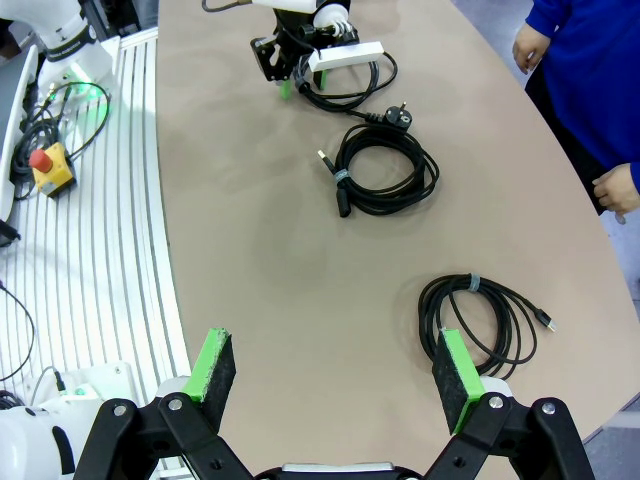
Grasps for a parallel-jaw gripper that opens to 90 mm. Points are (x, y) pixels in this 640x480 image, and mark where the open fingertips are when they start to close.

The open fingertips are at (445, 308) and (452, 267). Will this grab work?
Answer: No

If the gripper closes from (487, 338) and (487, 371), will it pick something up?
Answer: Yes

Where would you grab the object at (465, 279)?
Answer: [[475, 363], [478, 328]]

